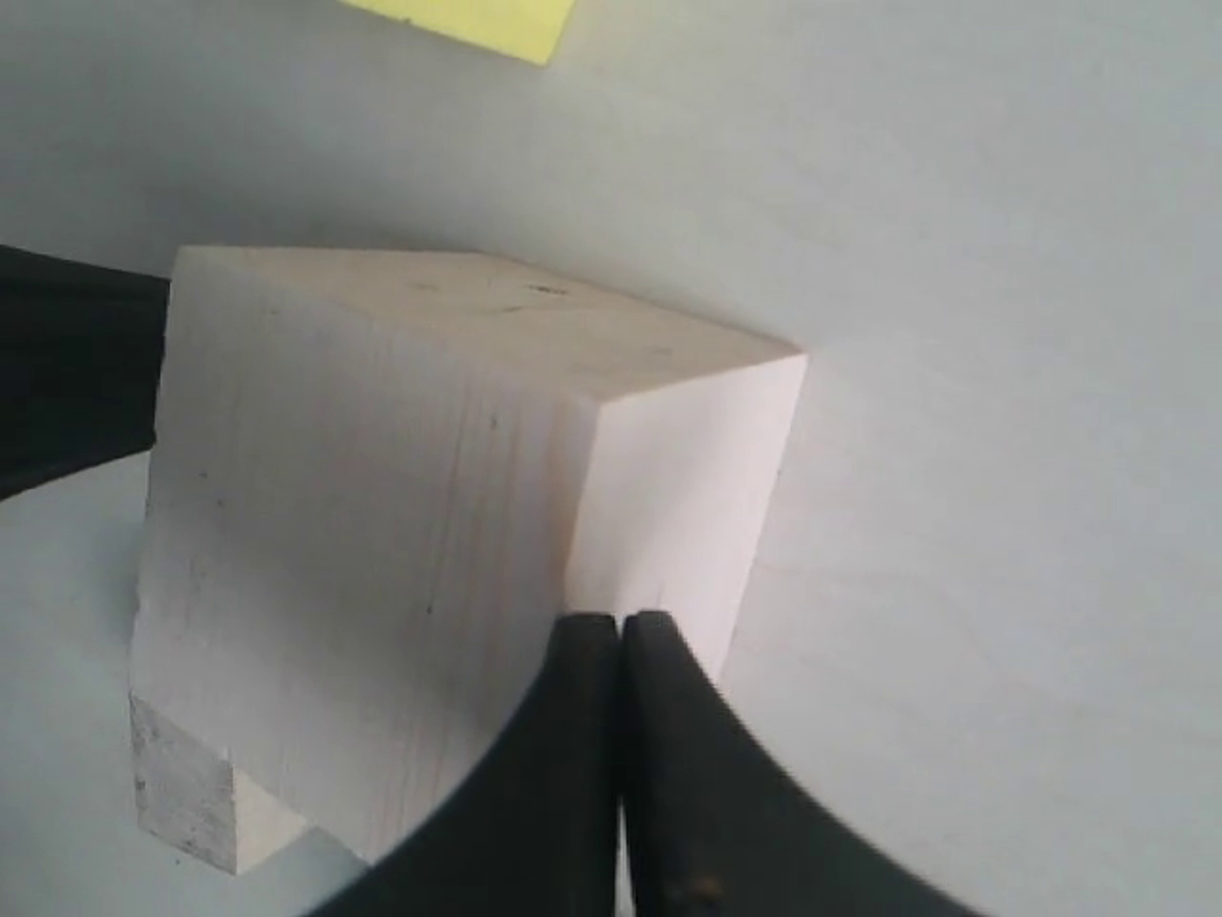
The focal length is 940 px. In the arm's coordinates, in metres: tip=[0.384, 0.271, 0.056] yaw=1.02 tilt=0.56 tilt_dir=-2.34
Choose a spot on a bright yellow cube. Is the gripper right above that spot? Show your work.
Bright yellow cube: at (524, 29)
Going straight down, the gripper lands at: (813, 518)
Offset right in the image ≈ -0.066 m
Offset up in the image ≈ 0.092 m
Image right, in the arm's axes = (cos(yaw), sin(yaw)) = (cos(1.02), sin(1.02)) = (0.523, 0.852)
Image up, in the arm's axes = (-sin(yaw), cos(yaw)) = (-0.852, 0.523)
Move = offset right × image right + offset up × image up = -0.066 × (0.523, 0.852) + 0.092 × (-0.852, 0.523) = (-0.113, -0.008) m
Target = tip + move = (0.384, 0.271) + (-0.113, -0.008) = (0.271, 0.263) m
Length of the move = √((-0.113)² + (-0.008)²) = 0.113 m
Lined up (within 0.02 m)? 0.113 ≥ 0.02, so no
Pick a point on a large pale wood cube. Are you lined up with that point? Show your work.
Large pale wood cube: at (422, 457)
Going straight down, the gripper lands at: (813, 518)
Offset right in the image ≈ -0.028 m
Offset up in the image ≈ 0.027 m
Image right, in the arm's axes = (cos(yaw), sin(yaw)) = (cos(1.02), sin(1.02)) = (0.523, 0.852)
Image up, in the arm's axes = (-sin(yaw), cos(yaw)) = (-0.852, 0.523)
Move = offset right × image right + offset up × image up = -0.028 × (0.523, 0.852) + 0.027 × (-0.852, 0.523) = (-0.038, -0.010) m
Target = tip + move = (0.384, 0.271) + (-0.038, -0.010) = (0.346, 0.261) m
Length of the move = √((-0.038)² + (-0.010)²) = 0.039 m
Lined up (within 0.02 m)? 0.039 ≥ 0.02, so no
